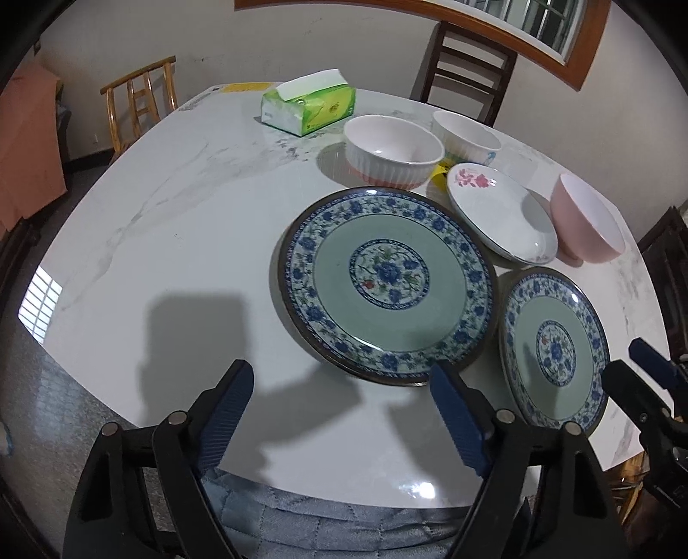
1. Tell me how far into the scene the point at (193, 367) sits, measured from the camera.
(1) 18.0 centimetres
(2) 25.9 centimetres
(3) 37.2 centimetres
(4) 12.5 centimetres
1
2. distance camera the point at (532, 123)
(1) 235.4 centimetres
(2) 81.1 centimetres
(3) 138.2 centimetres
(4) 401.1 centimetres
2
3. I'm wondering how far the point at (396, 228) is from the point at (532, 123).
(1) 31.8 centimetres
(2) 247.2 centimetres
(3) 63.0 centimetres
(4) 124.7 centimetres
4
4. Tell me the distance between the point at (234, 317) and the point at (151, 126).
(1) 91.0 centimetres
(2) 142.7 centimetres
(3) 350.4 centimetres
(4) 223.6 centimetres
2
